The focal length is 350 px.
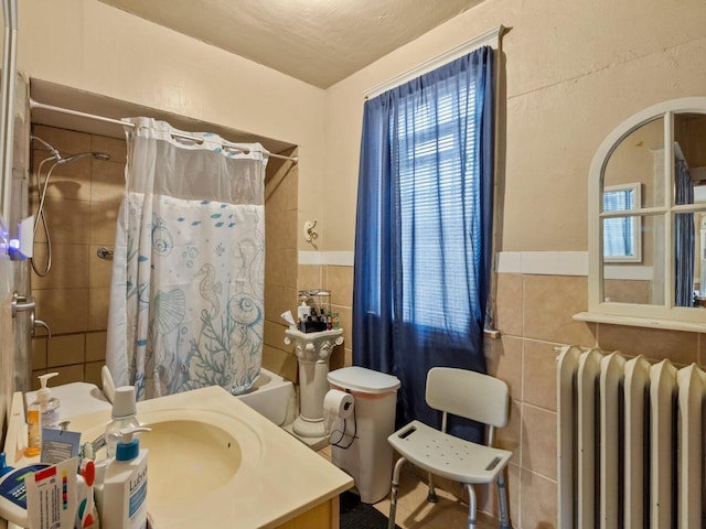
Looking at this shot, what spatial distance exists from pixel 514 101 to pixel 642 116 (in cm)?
47

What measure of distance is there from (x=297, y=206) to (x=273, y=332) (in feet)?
3.12

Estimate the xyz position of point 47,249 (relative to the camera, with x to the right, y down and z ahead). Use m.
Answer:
(-1.82, -0.09, 2.09)

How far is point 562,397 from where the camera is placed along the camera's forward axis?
3.93 ft

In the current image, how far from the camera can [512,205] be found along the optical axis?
1506 mm

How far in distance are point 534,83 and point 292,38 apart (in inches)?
49.3

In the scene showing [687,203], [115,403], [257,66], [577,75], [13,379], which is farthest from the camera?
[257,66]

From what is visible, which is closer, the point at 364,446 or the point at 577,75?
the point at 577,75

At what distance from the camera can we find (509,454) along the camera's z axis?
1.36 metres

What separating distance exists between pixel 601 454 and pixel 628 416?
16cm

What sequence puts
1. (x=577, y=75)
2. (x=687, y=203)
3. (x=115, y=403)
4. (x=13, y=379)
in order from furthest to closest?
(x=577, y=75) > (x=687, y=203) > (x=13, y=379) > (x=115, y=403)

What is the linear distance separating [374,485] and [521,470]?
671 mm

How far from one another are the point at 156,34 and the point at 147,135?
21.0 inches

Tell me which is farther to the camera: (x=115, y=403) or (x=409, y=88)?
(x=409, y=88)

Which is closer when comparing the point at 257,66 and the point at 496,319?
the point at 496,319

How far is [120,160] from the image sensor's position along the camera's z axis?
235 cm

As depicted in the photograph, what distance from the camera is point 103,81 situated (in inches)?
64.6

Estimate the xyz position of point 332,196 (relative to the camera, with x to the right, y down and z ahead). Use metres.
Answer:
(-0.14, -0.46, 2.38)

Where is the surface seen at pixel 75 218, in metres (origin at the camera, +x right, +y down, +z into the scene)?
(-1.74, -0.29, 2.20)

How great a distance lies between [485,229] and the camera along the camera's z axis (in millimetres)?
1515

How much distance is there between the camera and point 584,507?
1.15 m

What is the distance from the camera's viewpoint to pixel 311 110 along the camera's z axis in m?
2.41

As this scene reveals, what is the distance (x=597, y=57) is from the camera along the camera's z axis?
1282mm
